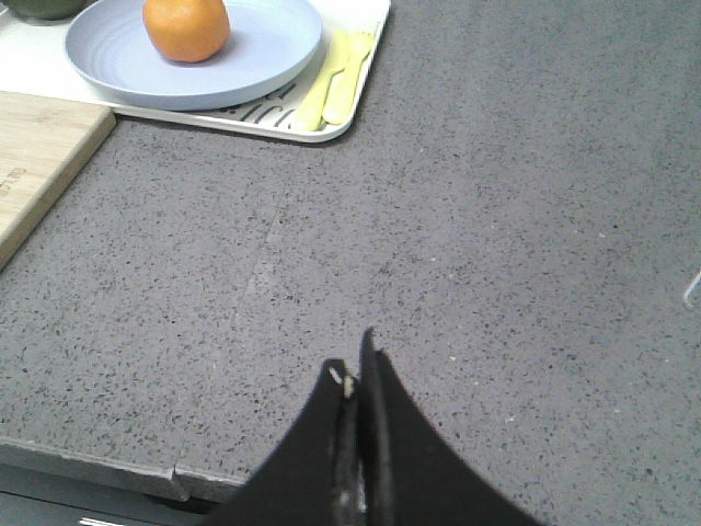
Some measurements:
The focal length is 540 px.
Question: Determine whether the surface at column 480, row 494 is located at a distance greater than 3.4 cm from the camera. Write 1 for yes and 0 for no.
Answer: 1

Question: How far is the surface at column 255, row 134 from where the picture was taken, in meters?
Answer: 0.430 m.

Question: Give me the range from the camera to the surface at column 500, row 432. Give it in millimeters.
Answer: 280 mm.

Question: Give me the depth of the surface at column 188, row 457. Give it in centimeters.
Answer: 27.1 cm.

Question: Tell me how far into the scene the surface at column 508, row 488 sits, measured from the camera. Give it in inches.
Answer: 10.3 in.

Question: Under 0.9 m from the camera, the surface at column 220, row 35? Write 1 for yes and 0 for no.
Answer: 1

